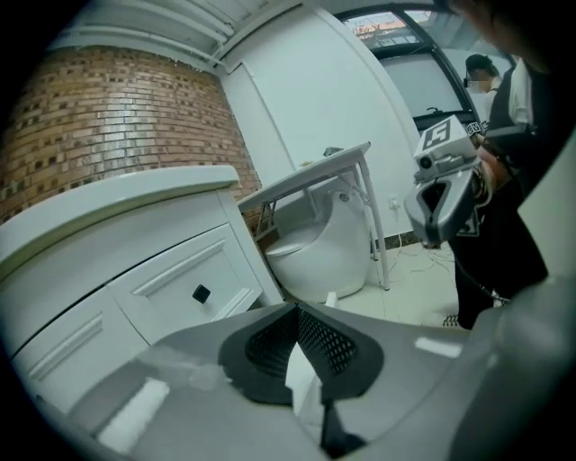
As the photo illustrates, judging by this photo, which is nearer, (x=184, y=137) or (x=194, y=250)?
(x=194, y=250)

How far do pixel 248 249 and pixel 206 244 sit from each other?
0.411 feet

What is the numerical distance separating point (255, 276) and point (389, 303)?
0.651 m

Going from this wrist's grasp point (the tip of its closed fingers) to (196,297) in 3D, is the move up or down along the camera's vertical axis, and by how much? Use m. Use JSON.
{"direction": "down", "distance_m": 0.073}

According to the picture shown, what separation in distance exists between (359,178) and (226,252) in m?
0.837

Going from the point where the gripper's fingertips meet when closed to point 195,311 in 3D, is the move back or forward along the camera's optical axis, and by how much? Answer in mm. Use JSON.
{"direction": "forward", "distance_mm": 104}

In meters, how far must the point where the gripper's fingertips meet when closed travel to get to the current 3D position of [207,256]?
0.250

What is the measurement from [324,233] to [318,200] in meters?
0.495

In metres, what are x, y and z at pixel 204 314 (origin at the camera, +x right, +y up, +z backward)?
(-0.176, -0.170, -0.227)

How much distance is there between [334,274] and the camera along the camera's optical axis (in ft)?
2.116

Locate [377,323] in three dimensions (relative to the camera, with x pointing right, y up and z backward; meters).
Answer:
(0.051, -0.053, -0.062)

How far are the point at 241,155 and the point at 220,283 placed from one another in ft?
3.897

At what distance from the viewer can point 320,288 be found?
0.684 m

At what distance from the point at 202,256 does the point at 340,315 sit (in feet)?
0.936

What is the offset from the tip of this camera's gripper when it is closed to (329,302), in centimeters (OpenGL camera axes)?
(7.3, -9.2, -14.5)

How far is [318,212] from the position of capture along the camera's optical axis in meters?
1.047

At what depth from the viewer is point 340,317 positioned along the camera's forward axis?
8.1 cm

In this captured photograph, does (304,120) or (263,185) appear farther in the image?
(263,185)

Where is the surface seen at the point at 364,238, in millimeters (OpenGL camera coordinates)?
(363, -29, -613)

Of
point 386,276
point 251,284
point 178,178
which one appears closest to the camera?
point 178,178

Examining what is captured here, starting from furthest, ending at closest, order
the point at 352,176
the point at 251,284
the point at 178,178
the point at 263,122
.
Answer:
the point at 263,122, the point at 352,176, the point at 251,284, the point at 178,178

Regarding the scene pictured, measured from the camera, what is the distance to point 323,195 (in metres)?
1.002

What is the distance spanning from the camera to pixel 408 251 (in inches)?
30.13

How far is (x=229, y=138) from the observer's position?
3.302 feet

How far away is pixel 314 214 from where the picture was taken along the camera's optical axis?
1063 millimetres

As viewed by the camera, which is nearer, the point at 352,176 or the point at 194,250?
the point at 194,250

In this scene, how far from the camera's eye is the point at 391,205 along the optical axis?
823 millimetres
